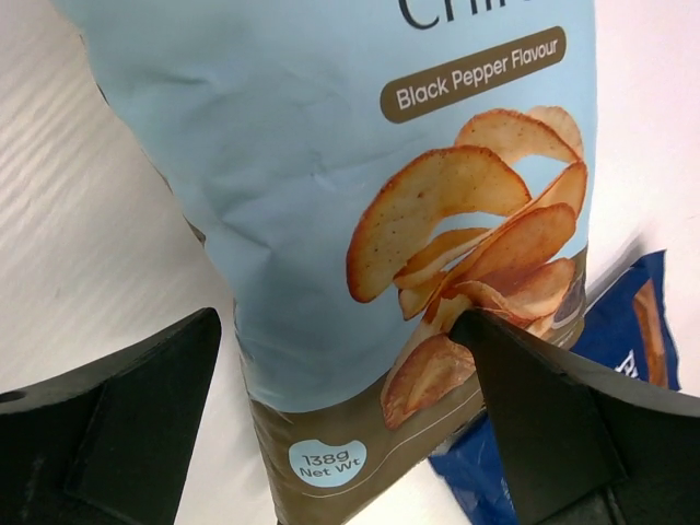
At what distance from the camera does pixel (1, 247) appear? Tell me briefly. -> About 14.1 cm.
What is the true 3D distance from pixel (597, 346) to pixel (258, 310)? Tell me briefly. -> ~22.0 cm
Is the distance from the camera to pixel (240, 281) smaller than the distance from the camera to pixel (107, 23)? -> No.
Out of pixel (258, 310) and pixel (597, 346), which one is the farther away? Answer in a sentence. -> That would be pixel (597, 346).
